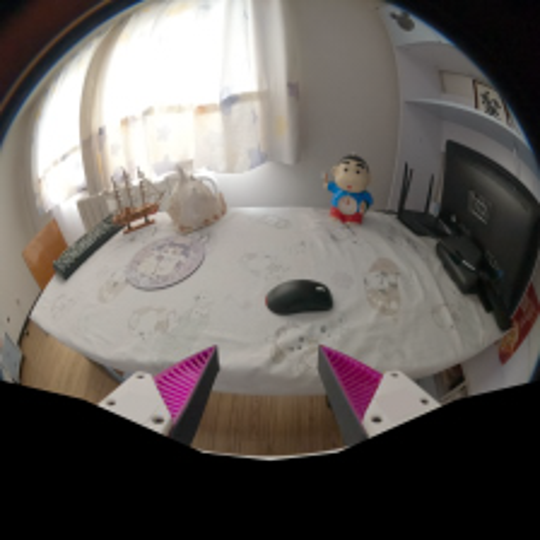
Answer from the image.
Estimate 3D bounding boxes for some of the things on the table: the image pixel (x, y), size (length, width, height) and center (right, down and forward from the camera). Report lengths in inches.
1. black computer mouse: [304, 295], [4.8, 1.9, 1.3], [2.2, 2.1, 15.3] in

